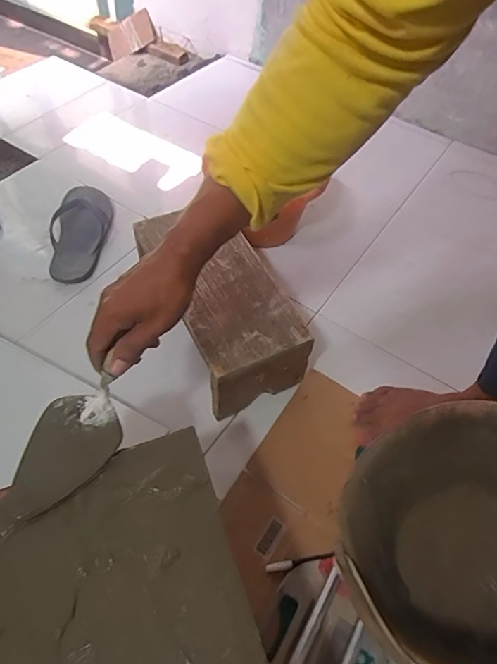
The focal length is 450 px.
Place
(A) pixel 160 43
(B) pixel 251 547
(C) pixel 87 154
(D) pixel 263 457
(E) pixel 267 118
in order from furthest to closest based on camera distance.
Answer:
(A) pixel 160 43, (C) pixel 87 154, (D) pixel 263 457, (B) pixel 251 547, (E) pixel 267 118

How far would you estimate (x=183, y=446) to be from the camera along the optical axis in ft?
1.597

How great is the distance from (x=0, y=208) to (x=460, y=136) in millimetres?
1221

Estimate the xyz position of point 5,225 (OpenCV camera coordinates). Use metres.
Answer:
(-0.521, -0.229, 0.973)

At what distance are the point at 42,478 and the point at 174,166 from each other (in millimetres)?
898

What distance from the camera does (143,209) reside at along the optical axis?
3.510ft

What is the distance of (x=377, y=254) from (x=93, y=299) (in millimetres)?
622

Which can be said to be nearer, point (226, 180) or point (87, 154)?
point (226, 180)

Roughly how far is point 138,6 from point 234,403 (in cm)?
163.8

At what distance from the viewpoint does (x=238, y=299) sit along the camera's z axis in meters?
0.726

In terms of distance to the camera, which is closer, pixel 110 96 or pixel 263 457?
pixel 263 457

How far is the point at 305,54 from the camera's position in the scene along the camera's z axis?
0.328 m

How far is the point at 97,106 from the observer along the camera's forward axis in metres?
1.344

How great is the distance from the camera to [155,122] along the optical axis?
4.634 ft

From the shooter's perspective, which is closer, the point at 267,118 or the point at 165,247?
the point at 267,118

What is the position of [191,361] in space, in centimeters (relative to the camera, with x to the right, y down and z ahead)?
(-9.9, 5.2, 79.5)

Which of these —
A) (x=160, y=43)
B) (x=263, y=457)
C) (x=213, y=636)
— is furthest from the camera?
(x=160, y=43)

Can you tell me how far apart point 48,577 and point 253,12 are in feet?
5.986

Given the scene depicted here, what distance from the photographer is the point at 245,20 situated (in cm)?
163.2

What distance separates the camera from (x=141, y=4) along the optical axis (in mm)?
1630

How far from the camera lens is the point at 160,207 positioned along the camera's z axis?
43.15 inches

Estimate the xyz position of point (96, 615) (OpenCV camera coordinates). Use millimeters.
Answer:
(-132, 246, 395)

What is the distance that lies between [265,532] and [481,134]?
1.225 meters
